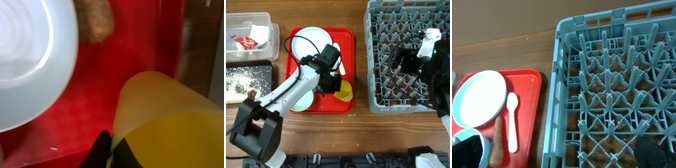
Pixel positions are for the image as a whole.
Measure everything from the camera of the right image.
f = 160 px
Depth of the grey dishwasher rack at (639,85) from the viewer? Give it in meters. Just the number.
0.380
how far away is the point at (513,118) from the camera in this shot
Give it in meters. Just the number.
0.414
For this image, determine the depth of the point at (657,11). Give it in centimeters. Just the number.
37.9
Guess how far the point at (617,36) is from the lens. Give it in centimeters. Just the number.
44.9
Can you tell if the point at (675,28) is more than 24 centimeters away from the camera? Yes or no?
yes
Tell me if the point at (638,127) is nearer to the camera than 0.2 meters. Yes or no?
no
